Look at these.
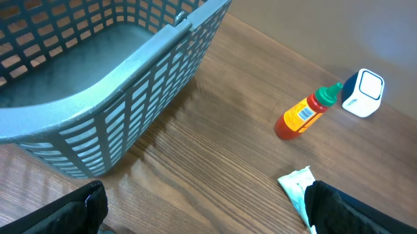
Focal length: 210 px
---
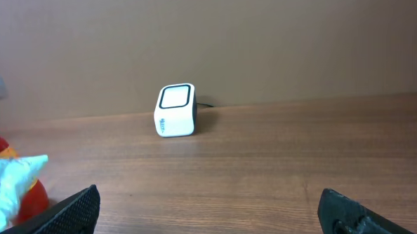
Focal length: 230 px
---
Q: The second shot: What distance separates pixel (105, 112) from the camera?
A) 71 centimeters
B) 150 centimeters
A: A
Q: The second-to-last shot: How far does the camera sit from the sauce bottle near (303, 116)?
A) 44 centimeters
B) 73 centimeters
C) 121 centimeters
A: A
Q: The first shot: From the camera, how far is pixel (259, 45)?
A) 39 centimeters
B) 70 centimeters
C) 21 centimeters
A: B
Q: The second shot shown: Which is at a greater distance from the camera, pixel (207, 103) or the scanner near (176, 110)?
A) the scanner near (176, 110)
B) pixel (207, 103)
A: B
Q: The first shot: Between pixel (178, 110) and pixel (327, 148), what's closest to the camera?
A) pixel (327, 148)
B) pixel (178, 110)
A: B
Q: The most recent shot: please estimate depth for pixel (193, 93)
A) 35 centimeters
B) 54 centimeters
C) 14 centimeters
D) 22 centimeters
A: B
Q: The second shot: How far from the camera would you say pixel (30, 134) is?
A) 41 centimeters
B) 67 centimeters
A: B
